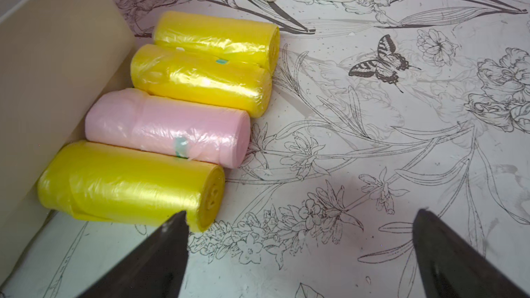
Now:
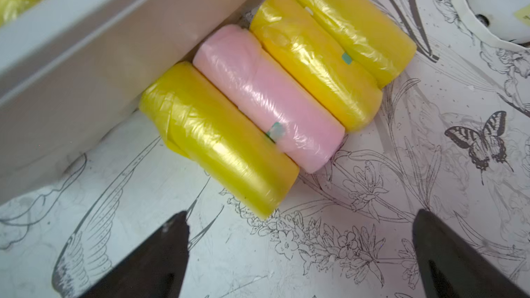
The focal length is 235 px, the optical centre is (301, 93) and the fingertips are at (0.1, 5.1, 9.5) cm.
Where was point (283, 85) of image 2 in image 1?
[172, 108]
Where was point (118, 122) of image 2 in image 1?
[30, 238]
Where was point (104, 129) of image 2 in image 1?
[14, 255]
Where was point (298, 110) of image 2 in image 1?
[192, 118]
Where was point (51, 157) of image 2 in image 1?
out of view
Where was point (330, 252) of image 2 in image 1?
[297, 231]
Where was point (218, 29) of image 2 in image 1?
[99, 99]
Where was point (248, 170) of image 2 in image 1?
[162, 192]
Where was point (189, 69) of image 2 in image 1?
[84, 145]
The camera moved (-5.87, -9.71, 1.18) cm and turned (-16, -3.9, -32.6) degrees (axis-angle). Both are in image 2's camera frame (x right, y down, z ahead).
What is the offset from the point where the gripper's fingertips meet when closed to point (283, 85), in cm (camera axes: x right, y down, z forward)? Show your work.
Same point in image 1: (172, 108)
Lens distortion: small
With the camera's turn undone = (172, 108) rotated by (16, 3.9, 32.6) degrees = (215, -25)
Parallax in y = -25 - 85 = -110 px
Pixels from centre = -25 - 93 = -118 px
Depth = (focal length * move down - pixels from centre * move ahead) / parallax = (235 * (-9.71) - (-118) * 1.18) / (-110) = (-2281.85 - (-139.24)) / (-110) = -2142.61 / (-110) = 19.5 cm
Right of the camera = (x - centre x) * depth / focal length = (283 - 301) * 19.5 / 235 = -1.5 cm
Down from the camera = (y - centre y) * depth / focal length = (85 - 93) * 19.5 / 235 = -0.7 cm
Offset = (right, down, depth) - fingertips = (-1.5, -0.7, 19.5) - (0.1, 5.1, 9.5) = (-1.6, -5.8, 10.0) cm
Between the fingers? no
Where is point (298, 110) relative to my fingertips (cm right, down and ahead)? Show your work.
Same point in image 1: (192, 118)
Lens distortion: small
With the camera's turn undone = (192, 118) rotated by (16, 3.9, 32.6) degrees = (228, -4)
Parallax in y = -4 - 110 = -114 px
Pixels from centre = -4 - 93 = -97 px
Depth = (focal length * move down - pixels from centre * move ahead) / parallax = (235 * (-9.71) - (-97) * 1.18) / (-114) = (-2281.85 - (-114.46)) / (-114) = -2167.39 / (-114) = 19.0 cm
Right of the camera = (x - centre x) * depth / focal length = (298 - 301) * 19.0 / 235 = -0.2 cm
Down from the camera = (y - centre y) * depth / focal length = (110 - 93) * 19.0 / 235 = 1.4 cm
Offset = (right, down, depth) - fingertips = (-0.2, 1.4, 19.0) - (0.1, 5.1, 9.5) = (-0.3, -3.7, 9.5) cm
Between the fingers? no
